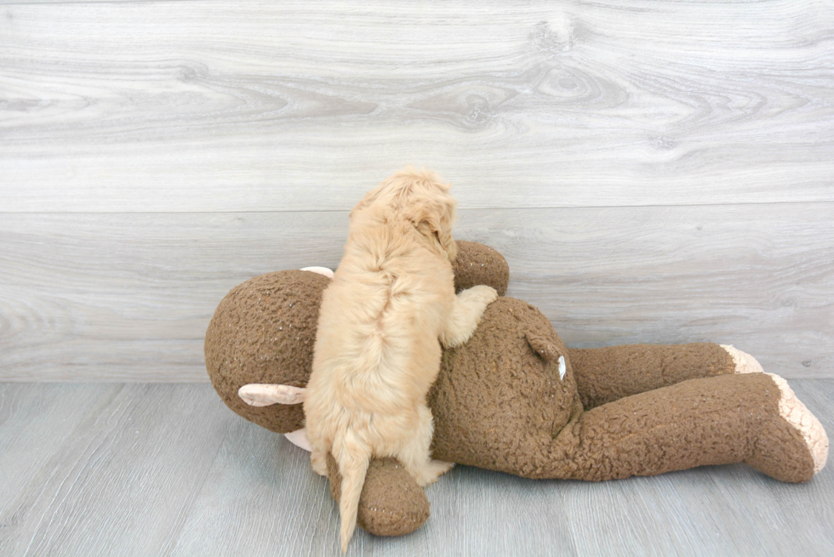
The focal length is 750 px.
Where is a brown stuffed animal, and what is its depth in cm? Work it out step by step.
Location: (524, 395)
Opposite edges: (209, 356), (826, 437)
Apparent size = sqrt((826 - 209)^2 + (437 - 356)^2) = 622 px
True size ≈ 66.0 cm
Distance = focal length * true size / apparent size = 750 * 66.0 / 622 = 79.6 cm
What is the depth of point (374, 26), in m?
0.899
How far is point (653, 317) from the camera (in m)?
0.992
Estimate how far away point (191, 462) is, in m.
0.873
